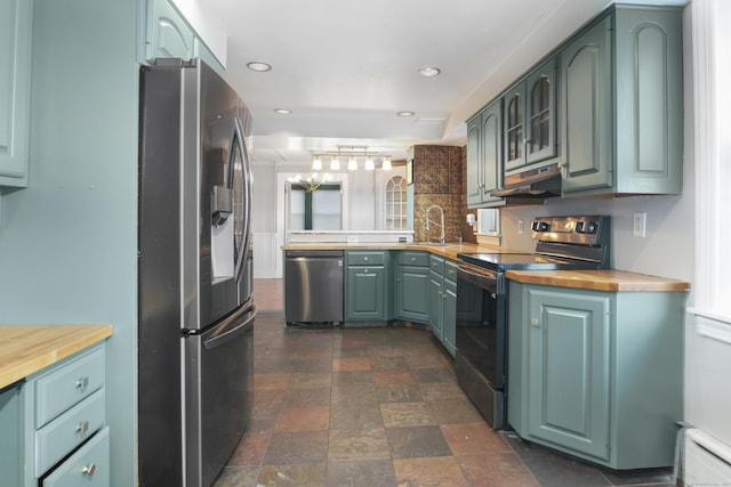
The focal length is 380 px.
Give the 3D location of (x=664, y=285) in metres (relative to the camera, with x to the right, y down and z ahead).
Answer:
(1.29, 0.18, 1.63)

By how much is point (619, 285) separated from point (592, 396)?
1.67 ft

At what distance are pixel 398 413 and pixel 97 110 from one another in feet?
6.79

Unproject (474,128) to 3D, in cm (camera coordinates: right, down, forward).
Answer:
(95, -100, 329)

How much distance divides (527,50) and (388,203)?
503 cm

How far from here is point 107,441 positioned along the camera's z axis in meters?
1.27

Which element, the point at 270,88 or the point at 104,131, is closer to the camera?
the point at 104,131

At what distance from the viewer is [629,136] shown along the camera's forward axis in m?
1.68

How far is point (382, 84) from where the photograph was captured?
10.3 ft

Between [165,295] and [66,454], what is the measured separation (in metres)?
0.52

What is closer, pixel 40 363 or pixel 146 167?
pixel 40 363

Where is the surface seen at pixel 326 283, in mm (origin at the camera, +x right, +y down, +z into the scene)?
(-420, 426, 4027)

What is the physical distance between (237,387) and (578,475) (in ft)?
5.26

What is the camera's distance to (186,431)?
4.59 feet

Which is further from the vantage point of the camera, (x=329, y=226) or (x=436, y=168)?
(x=329, y=226)

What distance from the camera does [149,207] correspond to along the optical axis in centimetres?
136

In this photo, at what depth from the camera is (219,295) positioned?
1.54 metres

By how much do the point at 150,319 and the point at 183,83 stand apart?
2.83ft

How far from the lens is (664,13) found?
66.4 inches

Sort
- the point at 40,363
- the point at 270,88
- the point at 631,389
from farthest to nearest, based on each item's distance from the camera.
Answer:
1. the point at 270,88
2. the point at 631,389
3. the point at 40,363

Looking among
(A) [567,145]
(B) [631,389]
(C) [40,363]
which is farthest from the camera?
(A) [567,145]

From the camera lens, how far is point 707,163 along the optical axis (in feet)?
5.16

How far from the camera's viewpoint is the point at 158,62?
137 cm
